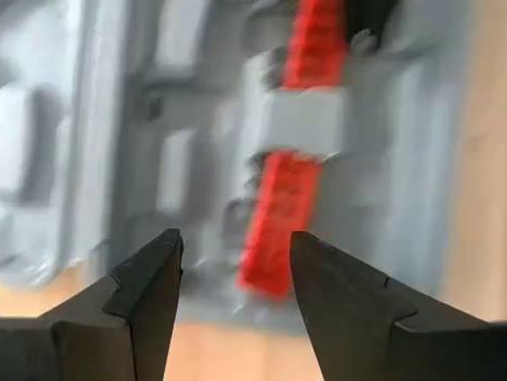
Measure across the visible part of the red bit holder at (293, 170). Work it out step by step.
Physical size ≈ 5.1 cm
Edge pixels: (263, 291), (297, 154)
Apparent size = √((297 - 263)² + (291 - 154)²) = 141 px
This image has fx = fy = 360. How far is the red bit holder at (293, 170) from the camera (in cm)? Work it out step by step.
Depth = focal length × physical size / apparent size = 360 × 5.1 / 141 = 13.0 cm
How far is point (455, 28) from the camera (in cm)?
13.2
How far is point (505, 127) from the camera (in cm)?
12.9
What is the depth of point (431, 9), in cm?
13.2
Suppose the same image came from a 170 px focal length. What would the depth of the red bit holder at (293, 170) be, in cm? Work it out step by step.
Depth = focal length × physical size / apparent size = 170 × 5.1 / 141 = 6.1 cm
